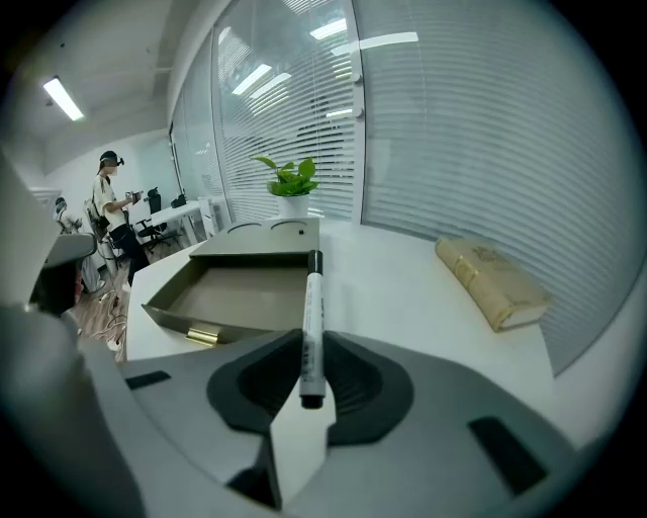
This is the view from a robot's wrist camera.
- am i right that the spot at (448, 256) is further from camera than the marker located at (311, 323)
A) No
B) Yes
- B)
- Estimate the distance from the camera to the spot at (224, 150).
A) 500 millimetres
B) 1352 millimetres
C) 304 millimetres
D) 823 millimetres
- D)
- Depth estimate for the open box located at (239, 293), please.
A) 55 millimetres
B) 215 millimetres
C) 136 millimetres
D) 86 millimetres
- B)
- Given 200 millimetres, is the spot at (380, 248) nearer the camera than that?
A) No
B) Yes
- A)
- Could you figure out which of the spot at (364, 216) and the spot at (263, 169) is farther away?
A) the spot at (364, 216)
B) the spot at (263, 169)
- B)
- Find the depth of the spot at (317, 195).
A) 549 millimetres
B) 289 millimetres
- A)
